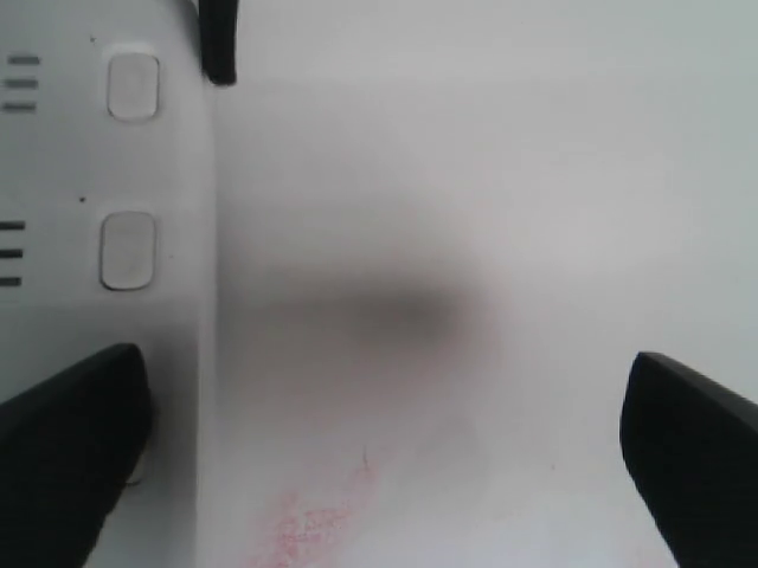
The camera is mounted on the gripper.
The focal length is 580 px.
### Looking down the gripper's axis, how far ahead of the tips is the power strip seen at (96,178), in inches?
1.0 in

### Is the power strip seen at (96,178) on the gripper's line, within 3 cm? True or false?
False

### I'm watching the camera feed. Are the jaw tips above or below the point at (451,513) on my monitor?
Above

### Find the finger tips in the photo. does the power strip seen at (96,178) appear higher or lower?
Higher

